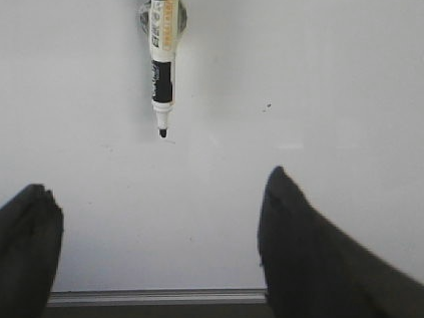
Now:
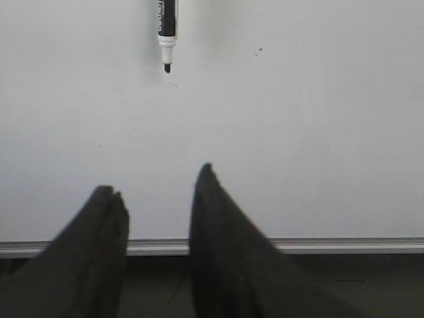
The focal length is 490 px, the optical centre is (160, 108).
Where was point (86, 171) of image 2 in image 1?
[76, 227]
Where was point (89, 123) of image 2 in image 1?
[78, 182]
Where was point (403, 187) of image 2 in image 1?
[420, 239]
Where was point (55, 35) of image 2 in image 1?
[36, 94]
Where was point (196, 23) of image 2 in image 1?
[196, 79]
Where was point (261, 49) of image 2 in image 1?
[269, 105]
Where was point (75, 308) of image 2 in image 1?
on the gripper
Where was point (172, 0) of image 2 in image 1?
[168, 64]
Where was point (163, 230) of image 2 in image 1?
[161, 282]
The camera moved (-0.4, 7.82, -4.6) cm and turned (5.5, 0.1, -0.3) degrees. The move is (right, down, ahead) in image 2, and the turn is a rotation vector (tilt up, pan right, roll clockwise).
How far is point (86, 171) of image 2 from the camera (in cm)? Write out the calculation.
In image 1: (76, 227)
Lens distortion: small
Without the rotation = (76, 227) rotated by (-5.5, -0.1, 0.3) degrees = (72, 278)
Parallax in y = 278 - 171 = 107 px
Pixels from centre = 278 - 108 = 170 px
Depth = (focal length * move down - pixels from centre * move ahead) / parallax = (490 * 7.82 - 170 * (-4.6)) / 107 = (3831.8 - (-782)) / 107 = 4613.8 / 107 = 43.1 cm
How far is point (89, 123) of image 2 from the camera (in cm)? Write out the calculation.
In image 1: (78, 182)
Lens distortion: small
Without the rotation = (78, 182) rotated by (-5.5, -0.1, 0.3) degrees = (75, 231)
Parallax in y = 231 - 123 = 108 px
Pixels from centre = 231 - 108 = 123 px
Depth = (focal length * move down - pixels from centre * move ahead) / parallax = (490 * 7.82 - 123 * (-4.6)) / 108 = (3831.8 - (-565.8)) / 108 = 4397.6 / 108 = 40.7 cm
